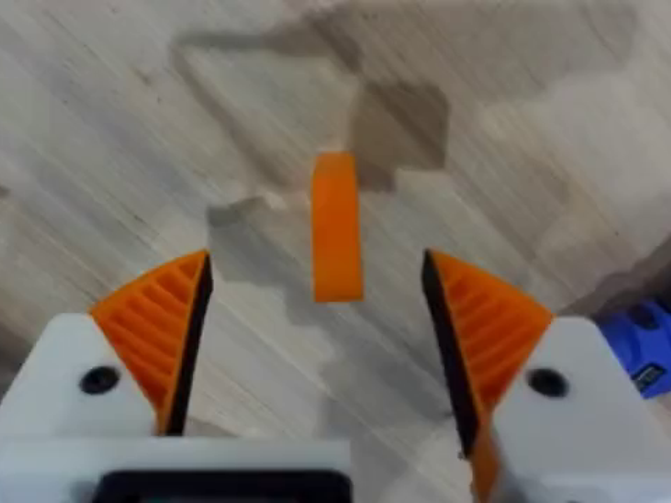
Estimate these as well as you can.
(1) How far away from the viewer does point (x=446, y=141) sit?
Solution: Around 0.264 meters.
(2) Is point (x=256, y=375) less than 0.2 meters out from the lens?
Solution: no
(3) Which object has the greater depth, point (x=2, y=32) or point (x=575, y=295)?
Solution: point (x=575, y=295)
